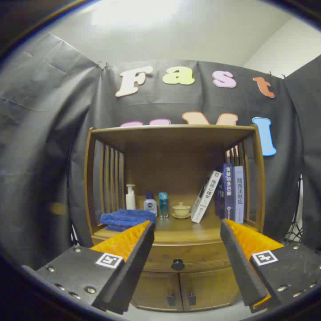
* **the desk at pixel <184, 233> / the pump bottle at pixel <130, 197> distance:** 33.4 cm.
* **closer to camera (the closed drawer at pixel <184, 258> vs the desk at pixel <184, 233>):** The closed drawer.
* **depth of pixel <175, 257>:** 33.7 cm.
